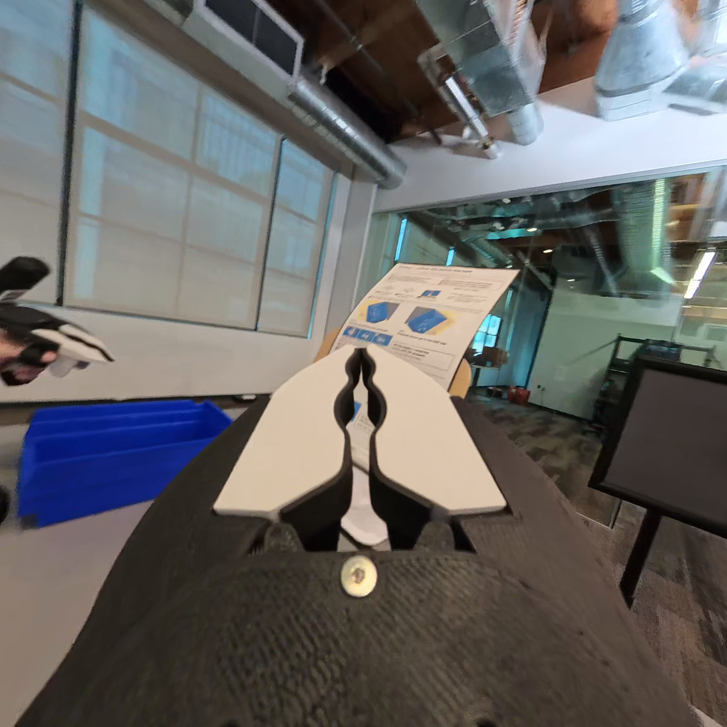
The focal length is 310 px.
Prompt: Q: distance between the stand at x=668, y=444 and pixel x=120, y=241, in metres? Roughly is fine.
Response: 3.30 metres

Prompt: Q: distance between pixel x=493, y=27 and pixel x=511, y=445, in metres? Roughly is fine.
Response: 2.44 metres

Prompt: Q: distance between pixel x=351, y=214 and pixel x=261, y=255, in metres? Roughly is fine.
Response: 1.24 metres

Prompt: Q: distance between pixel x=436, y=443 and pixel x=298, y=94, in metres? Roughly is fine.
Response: 3.11 metres

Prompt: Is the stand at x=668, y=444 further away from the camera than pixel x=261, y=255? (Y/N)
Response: N

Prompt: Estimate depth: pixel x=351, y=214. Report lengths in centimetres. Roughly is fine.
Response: 372 centimetres

